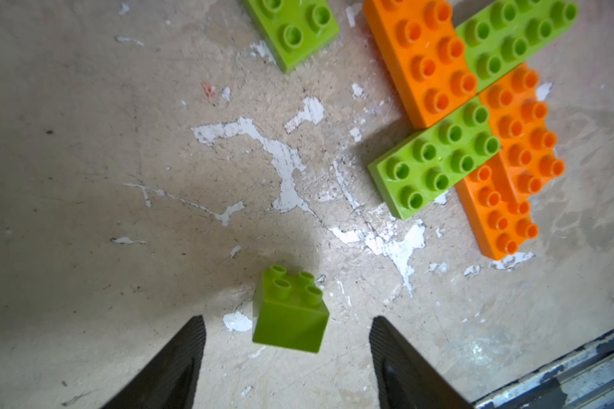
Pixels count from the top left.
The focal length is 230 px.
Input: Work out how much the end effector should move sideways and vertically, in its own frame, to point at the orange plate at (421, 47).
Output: Right 6.2 centimeters, then up 10.0 centimeters
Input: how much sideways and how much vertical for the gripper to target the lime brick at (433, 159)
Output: Right 7.1 centimeters, then up 5.4 centimeters
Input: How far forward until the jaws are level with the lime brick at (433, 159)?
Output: 4.8 centimeters
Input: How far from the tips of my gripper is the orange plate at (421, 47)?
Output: 13.5 centimeters
